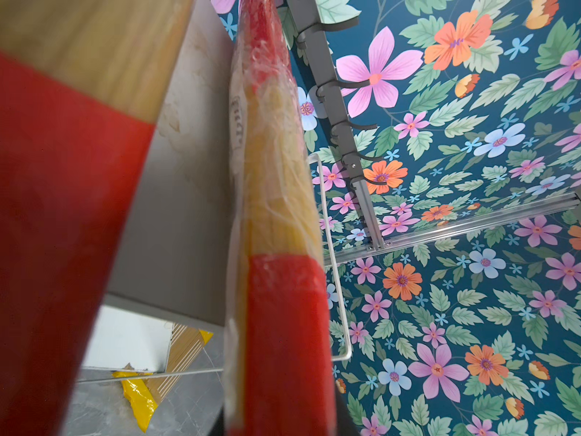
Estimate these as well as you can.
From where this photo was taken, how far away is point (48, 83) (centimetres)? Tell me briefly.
About 5.1 centimeters from the camera.
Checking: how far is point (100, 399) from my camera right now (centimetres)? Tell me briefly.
Roughly 32.7 centimeters from the viewpoint.
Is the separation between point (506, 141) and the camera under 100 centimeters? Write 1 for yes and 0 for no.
1
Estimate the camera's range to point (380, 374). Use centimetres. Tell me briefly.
Roughly 73.8 centimeters.
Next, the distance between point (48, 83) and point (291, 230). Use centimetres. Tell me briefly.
6.2 centimeters
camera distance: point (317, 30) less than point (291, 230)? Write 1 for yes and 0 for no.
0
